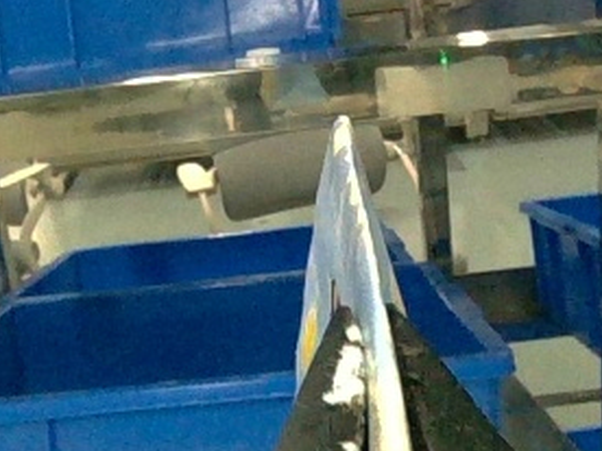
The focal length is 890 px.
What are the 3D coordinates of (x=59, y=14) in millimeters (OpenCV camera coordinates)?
(-213, -187, 755)

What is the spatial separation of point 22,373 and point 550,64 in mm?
692

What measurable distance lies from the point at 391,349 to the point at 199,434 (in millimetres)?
579

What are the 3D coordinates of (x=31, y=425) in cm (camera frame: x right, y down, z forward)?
(-19.3, 14.3, 63.8)

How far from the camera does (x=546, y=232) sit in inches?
47.46

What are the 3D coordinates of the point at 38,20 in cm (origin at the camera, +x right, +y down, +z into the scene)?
(-23.3, -18.2, 75.6)

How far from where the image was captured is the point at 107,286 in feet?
4.134

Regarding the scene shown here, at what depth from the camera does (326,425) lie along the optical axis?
7.9 cm

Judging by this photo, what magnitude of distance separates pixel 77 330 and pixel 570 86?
648mm

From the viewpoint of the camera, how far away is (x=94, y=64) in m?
0.760

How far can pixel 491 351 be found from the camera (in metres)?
0.628

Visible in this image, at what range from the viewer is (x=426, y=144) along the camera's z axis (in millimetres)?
1200

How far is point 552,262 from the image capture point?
1.203 meters

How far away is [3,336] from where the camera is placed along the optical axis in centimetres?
91.6

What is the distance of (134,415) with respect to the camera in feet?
2.097

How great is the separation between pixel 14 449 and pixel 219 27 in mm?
383
